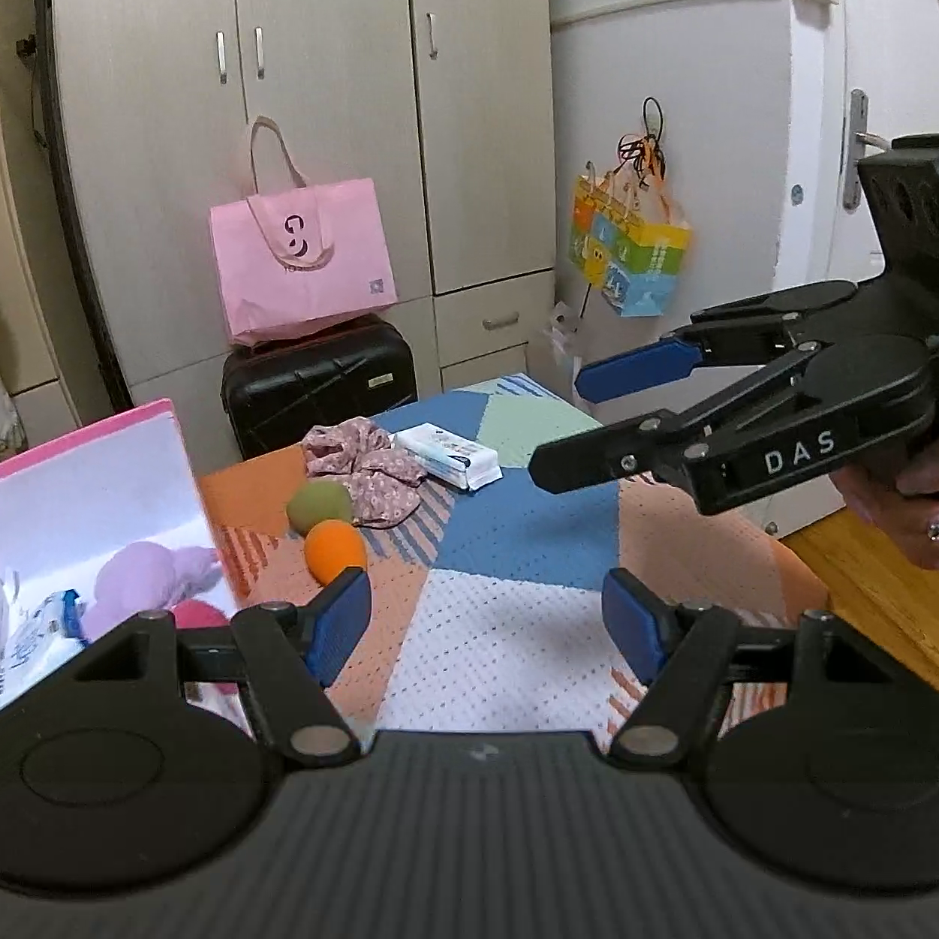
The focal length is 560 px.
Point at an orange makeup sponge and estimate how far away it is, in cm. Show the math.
Position in the image: (334, 545)
Opposite edges: (305, 561), (362, 536)
Apparent size = sqrt((362 - 305)**2 + (561 - 536)**2) = 62 px
Real size ~ 4.1 cm
Distance from the camera = focal length * real size / apparent size = 560 * 4.1 / 62 = 37.0 cm
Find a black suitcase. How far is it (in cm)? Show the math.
Position in the image: (334, 375)
Opposite edges: (225, 409), (409, 348)
Apparent size = sqrt((409 - 225)**2 + (409 - 348)**2) = 194 px
Real size ~ 35.5 cm
Distance from the camera = focal length * real size / apparent size = 560 * 35.5 / 194 = 102.5 cm
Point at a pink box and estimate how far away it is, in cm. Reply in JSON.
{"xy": [34, 524], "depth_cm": 32.3}
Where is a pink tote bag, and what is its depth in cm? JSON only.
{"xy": [301, 260], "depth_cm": 93.7}
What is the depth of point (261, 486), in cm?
45.1
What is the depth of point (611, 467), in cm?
17.5
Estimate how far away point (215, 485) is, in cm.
45.2
